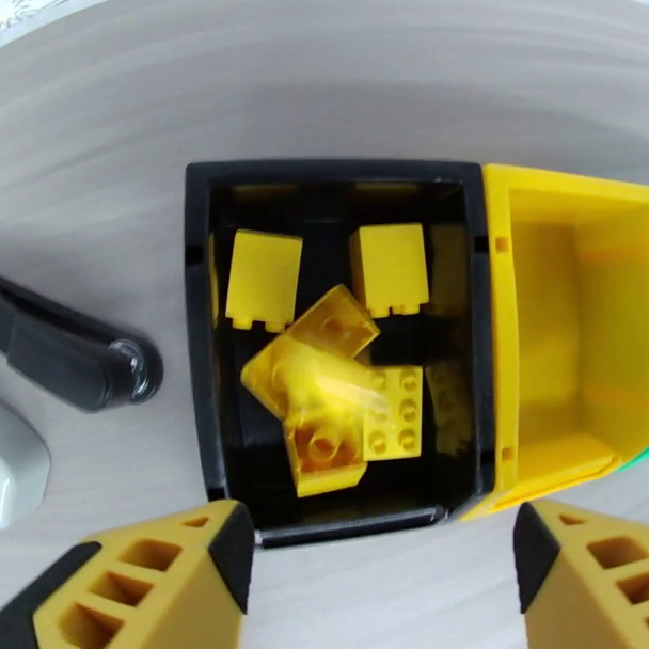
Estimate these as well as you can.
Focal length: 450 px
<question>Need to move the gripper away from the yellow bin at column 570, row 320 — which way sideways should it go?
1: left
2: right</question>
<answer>1: left</answer>
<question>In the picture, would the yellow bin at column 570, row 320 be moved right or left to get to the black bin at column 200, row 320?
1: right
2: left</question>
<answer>2: left</answer>
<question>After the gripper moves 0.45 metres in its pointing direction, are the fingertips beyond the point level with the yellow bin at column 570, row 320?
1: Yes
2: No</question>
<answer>1: Yes</answer>
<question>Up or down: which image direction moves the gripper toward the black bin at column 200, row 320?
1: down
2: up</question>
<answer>2: up</answer>
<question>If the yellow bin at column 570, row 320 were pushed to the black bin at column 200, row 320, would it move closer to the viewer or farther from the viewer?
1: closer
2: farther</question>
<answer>1: closer</answer>
